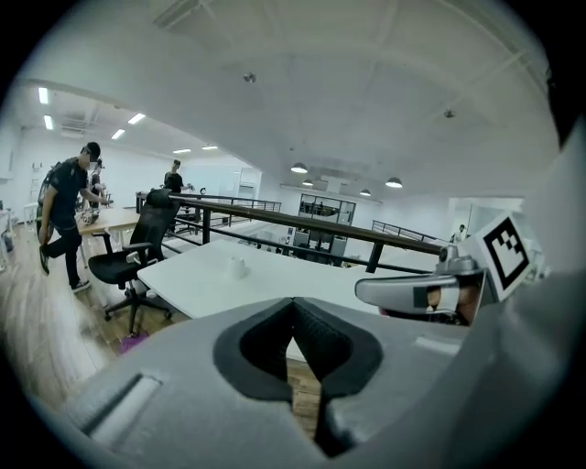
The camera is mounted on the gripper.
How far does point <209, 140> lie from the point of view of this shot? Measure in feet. Approximately 7.8 ft.
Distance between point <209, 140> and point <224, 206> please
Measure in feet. Approximately 8.3 ft.
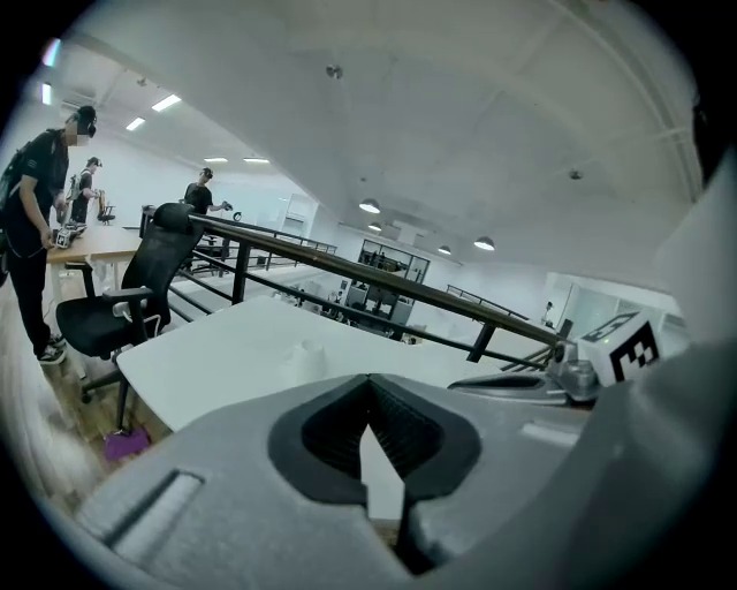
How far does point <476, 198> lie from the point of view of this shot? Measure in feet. Approximately 12.6 ft.
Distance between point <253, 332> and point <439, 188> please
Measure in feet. Approximately 16.6 ft.
